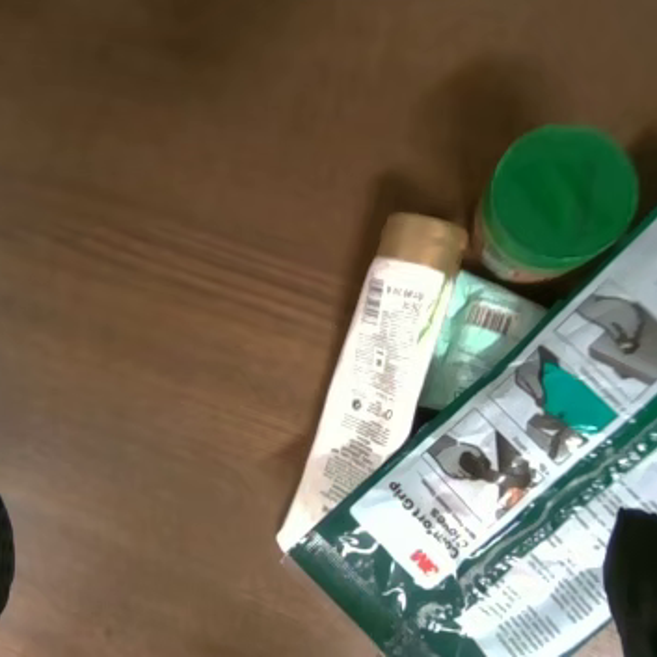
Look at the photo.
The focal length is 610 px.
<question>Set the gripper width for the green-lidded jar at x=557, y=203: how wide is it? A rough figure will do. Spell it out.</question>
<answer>eighty-seven millimetres</answer>
